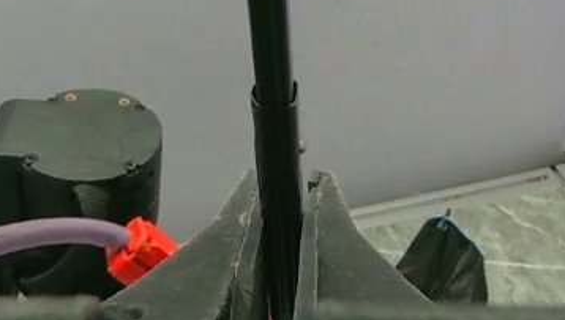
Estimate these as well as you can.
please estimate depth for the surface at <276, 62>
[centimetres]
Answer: Depth: 9.6 cm.
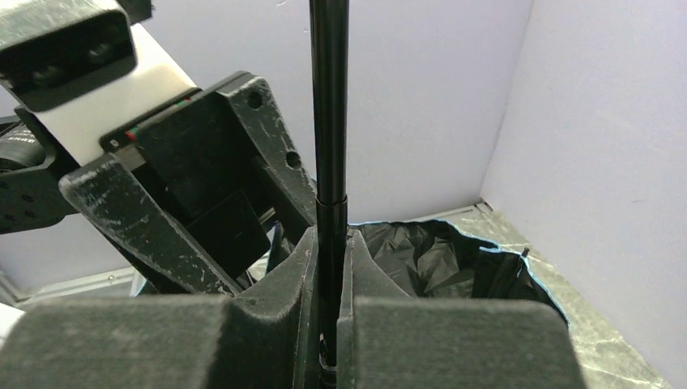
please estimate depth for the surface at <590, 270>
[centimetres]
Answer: Depth: 62.5 cm.
